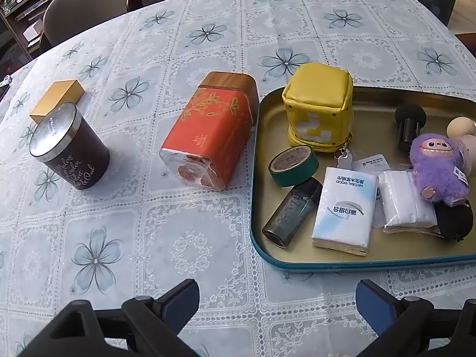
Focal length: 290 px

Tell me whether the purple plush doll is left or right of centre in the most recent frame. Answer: right
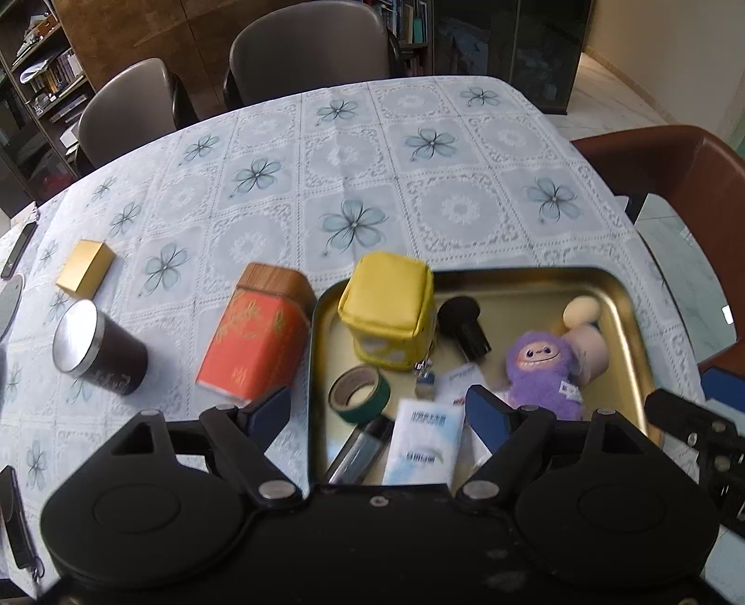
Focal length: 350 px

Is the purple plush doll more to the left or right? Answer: right
